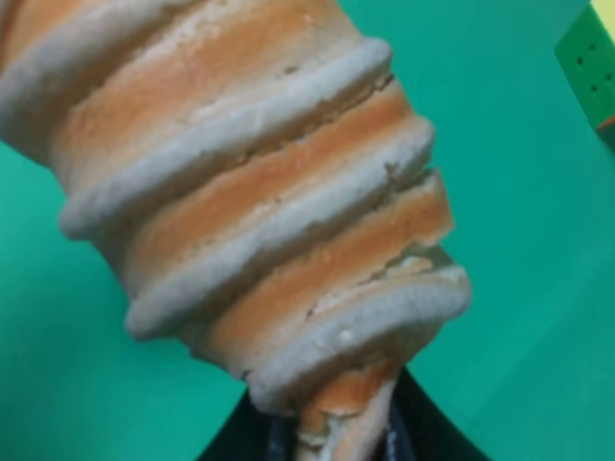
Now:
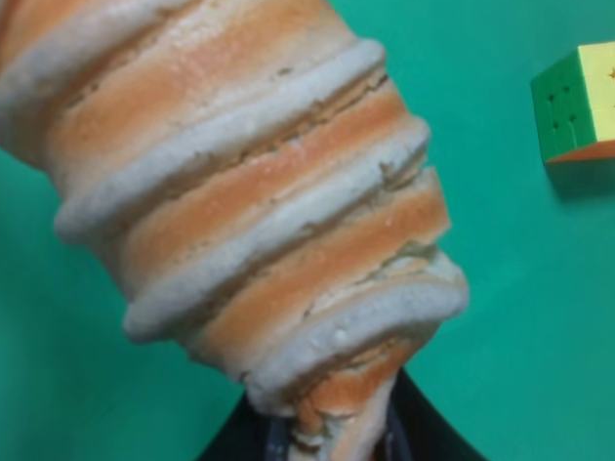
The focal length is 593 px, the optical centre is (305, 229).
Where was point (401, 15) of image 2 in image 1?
[395, 27]
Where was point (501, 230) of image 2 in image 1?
[568, 215]
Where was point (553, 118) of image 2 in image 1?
[588, 81]
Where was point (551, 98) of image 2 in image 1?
[579, 60]
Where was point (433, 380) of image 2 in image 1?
[540, 395]
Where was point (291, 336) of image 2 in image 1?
moved
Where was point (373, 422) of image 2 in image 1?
moved
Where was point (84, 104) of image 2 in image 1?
moved
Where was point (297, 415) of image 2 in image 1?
moved
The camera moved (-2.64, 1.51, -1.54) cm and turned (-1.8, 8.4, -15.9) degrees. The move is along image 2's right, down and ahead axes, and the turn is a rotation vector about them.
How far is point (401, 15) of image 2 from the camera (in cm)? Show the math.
Same point in image 1: (395, 27)
Lens distortion: small
Corrected for the turn = (395, 27) rotated by (1.8, -8.4, 15.9) degrees = (363, 30)
Parallax in x = 363 - 401 = -38 px
Pixels from centre = 363 - 305 = 58 px
Depth = (focal length · move right - pixels from centre · move ahead) / parallax = (593 · (-2.64) - 58 · (-1.54)) / (-38) = (-1565.52 - (-89.32)) / (-38) = -1476.2 / (-38) = 38.8 cm
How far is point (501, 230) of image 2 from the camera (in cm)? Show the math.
Same point in image 1: (568, 215)
Lens distortion: small
Corrected for the turn = (568, 215) rotated by (1.8, -8.4, 15.9) degrees = (467, 255)
Parallax in x = 467 - 501 = -34 px
Pixels from centre = 467 - 305 = 162 px
Depth = (focal length · move right - pixels from centre · move ahead) / parallax = (593 · (-2.64) - 162 · (-1.54)) / (-34) = (-1565.52 - (-249.48)) / (-34) = -1316.04 / (-34) = 38.7 cm
